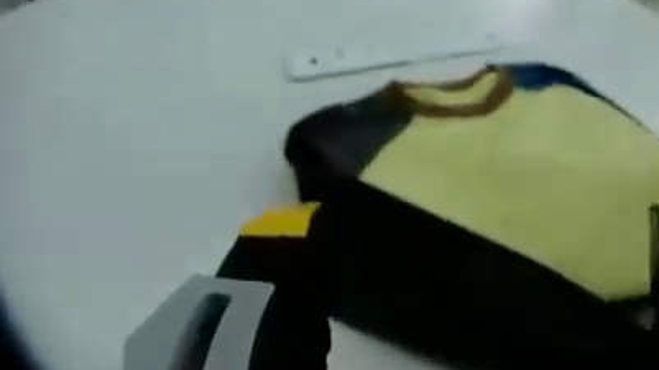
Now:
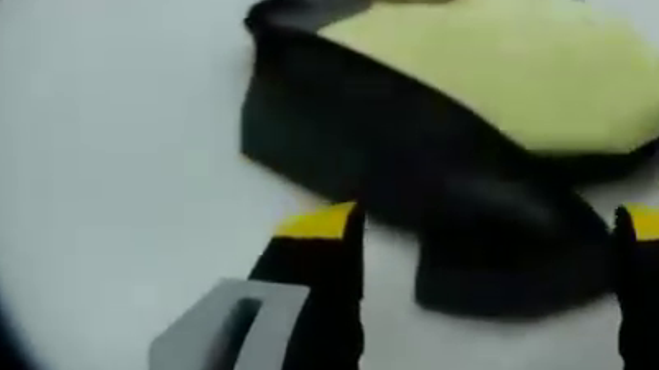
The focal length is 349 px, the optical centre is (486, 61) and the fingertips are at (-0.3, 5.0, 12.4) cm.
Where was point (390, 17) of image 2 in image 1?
[434, 138]
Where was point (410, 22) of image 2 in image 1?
[461, 146]
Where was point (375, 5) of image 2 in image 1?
[416, 120]
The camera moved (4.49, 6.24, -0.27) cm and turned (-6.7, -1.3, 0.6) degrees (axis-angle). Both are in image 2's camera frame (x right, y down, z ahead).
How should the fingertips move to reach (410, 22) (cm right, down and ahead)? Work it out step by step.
Same point in image 1: (461, 146)
Lens distortion: small
Corrected for the turn = (461, 146) rotated by (6.7, 1.3, -0.6) degrees = (470, 104)
Shift in y = 104 − 22 = 82 px
Pixels from centre = 104 − 61 = 43 px
Depth = (focal length × move down − pixels from centre × move ahead) ÷ shift = (349 × 6.24 − 43 × (-0.27)) ÷ 82 = (2177.76 − (-11.61)) ÷ 82 = 2189.37 ÷ 82 = 26.7 cm
Right of the camera = (x − centre x) × depth ÷ focal length = (410 − 486) × 26.7 ÷ 349 = -5.8 cm
Down from the camera = (y − centre y) × depth ÷ focal length = (22 − 61) × 26.7 ÷ 349 = -3.0 cm
Offset = (right, down, depth) − fingertips = (-5.8, -3.0, 26.7) − (-0.3, 5.0, 12.4) = (-5.5, -8.0, 14.3) cm
Would the fingertips close on that exact spot? no
